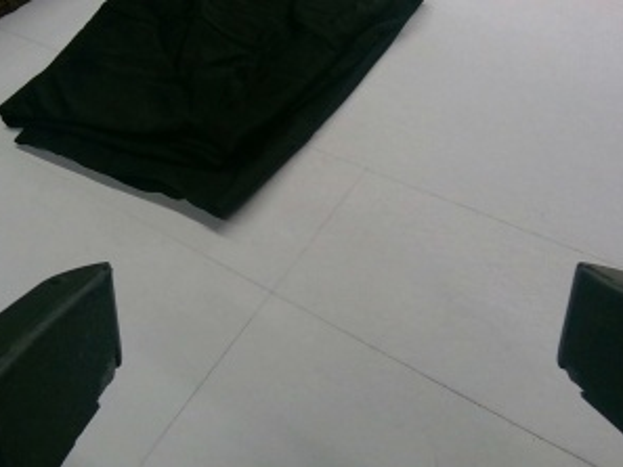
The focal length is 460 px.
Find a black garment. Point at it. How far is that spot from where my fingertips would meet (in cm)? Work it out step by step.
Where the fingertips would meet: at (331, 277), depth ~ 11.2 cm
Black garment: at (191, 89), depth ~ 29.2 cm
Ahead = object depth - fingertip depth = 29.2 - 11.2 = 18.0 cm
Right of the fingertips ~ -7.5 cm
Down from the fingertips ~ -11.0 cm
Distance = sqrt(ahead**2 + right**2 + down**2) = sqrt(18.0**2 + (-7.5)**2 + (-11.0)**2) = 22.4 cm
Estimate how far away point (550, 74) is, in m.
0.298
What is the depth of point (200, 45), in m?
0.311
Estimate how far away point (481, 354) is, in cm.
19.1
